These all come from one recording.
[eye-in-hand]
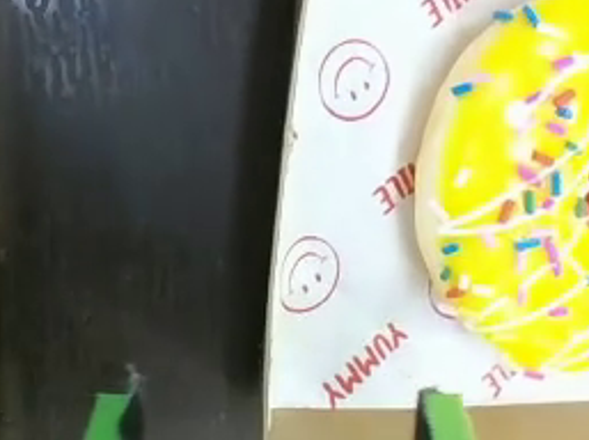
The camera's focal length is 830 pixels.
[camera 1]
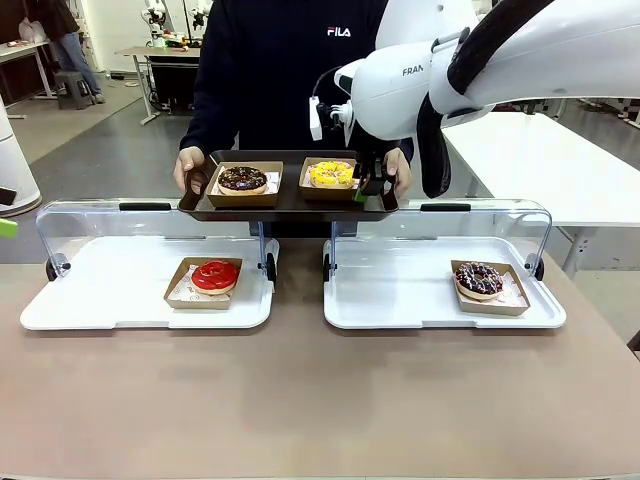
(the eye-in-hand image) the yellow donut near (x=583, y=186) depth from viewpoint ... 17.1 cm
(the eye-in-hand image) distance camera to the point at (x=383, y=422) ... 19.4 cm
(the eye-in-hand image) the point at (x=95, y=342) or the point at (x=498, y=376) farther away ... the point at (x=498, y=376)
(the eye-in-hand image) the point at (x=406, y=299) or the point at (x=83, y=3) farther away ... the point at (x=406, y=299)
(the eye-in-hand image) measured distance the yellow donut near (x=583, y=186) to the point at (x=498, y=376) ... 5.6 cm
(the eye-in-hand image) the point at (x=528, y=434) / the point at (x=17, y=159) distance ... 13.8 cm
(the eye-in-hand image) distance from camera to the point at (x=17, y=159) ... 15.6 cm
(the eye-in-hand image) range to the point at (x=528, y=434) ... 19.9 cm
